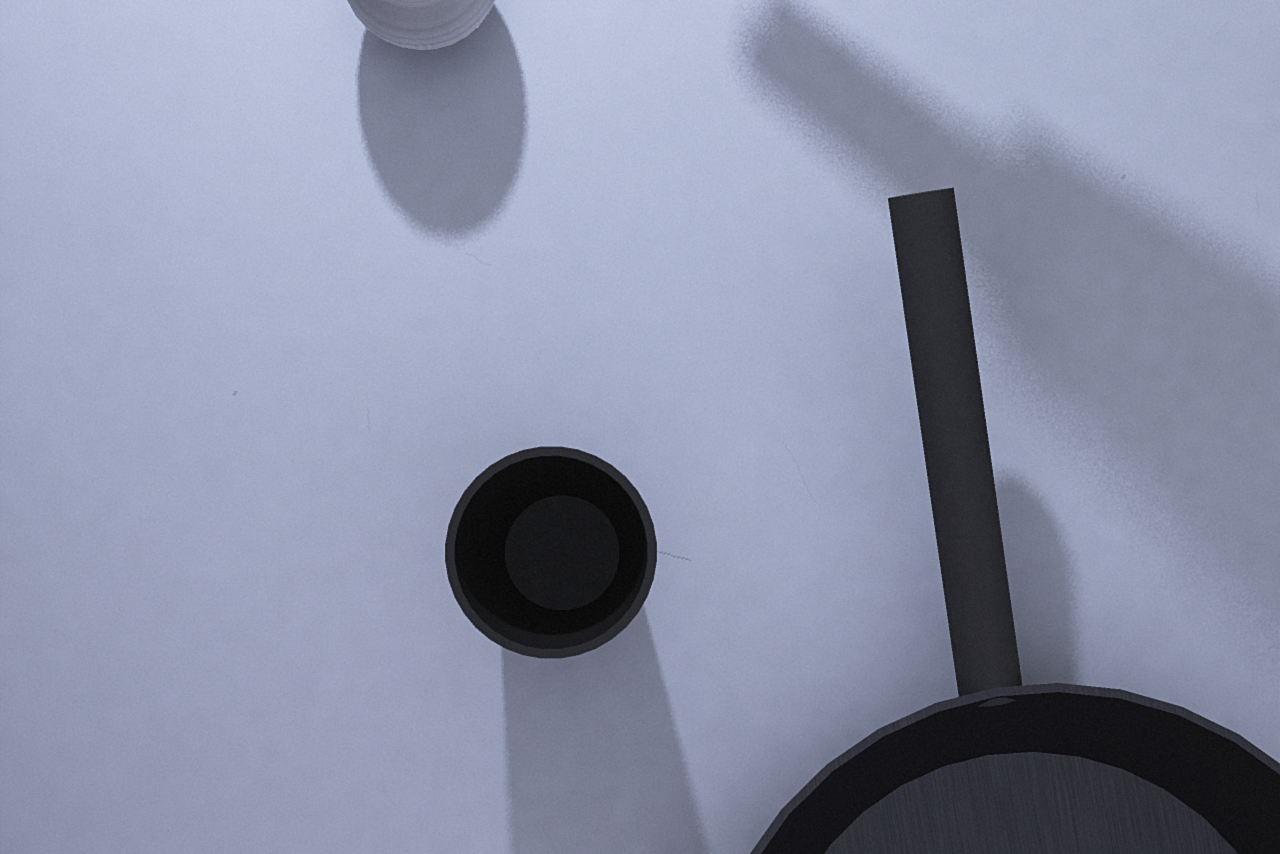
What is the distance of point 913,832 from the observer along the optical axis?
2.159ft

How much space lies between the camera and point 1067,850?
2.157ft

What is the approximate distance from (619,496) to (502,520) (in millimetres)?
58

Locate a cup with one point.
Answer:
(551, 552)

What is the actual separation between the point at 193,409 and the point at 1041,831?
33.9 centimetres

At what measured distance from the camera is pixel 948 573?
0.622 m

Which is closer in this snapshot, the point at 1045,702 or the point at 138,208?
the point at 1045,702

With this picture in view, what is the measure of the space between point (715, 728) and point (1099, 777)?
0.137 m

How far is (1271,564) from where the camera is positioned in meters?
0.668

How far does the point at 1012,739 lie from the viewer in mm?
650

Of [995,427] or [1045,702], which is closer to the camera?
[1045,702]

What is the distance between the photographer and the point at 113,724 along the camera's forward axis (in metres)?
0.666

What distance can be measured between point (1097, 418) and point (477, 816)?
26.4 centimetres

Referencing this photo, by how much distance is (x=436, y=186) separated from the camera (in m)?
0.679

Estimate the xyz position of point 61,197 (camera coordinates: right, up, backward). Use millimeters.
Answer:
(-211, 84, -679)

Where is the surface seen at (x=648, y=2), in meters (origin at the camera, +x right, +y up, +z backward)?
(0.003, 0.156, -0.683)

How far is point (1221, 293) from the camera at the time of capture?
67.5cm
